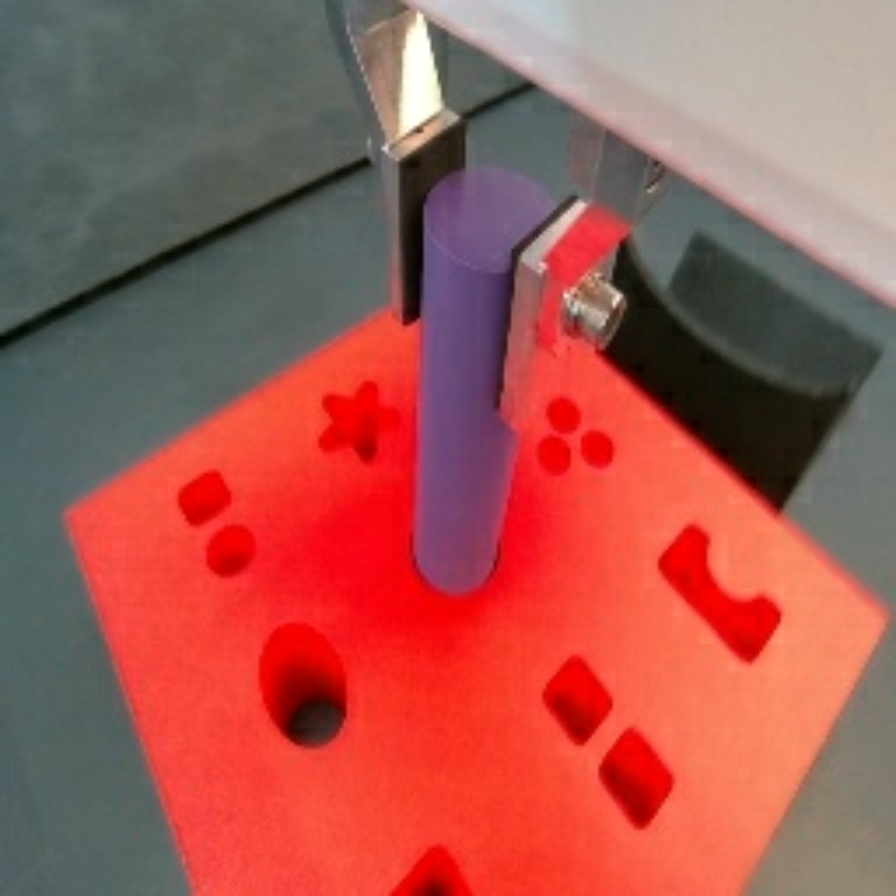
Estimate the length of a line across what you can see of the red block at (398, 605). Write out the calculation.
Real span ≈ 28.7 cm
Opposite edges: (96, 605), (876, 605)
Apparent span = 876 - 96 = 780 px
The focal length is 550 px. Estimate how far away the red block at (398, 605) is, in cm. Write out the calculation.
Distance from the camera = focal length · real span / apparent span = 550 · 28.7 / 780 = 20.2 cm
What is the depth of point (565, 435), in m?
0.24
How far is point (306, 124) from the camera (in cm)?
43.8
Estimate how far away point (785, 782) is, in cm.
17.3
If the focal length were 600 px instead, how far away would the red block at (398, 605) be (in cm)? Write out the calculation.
Distance from the camera = focal length · real span / apparent span = 600 · 28.7 / 780 = 22.1 cm
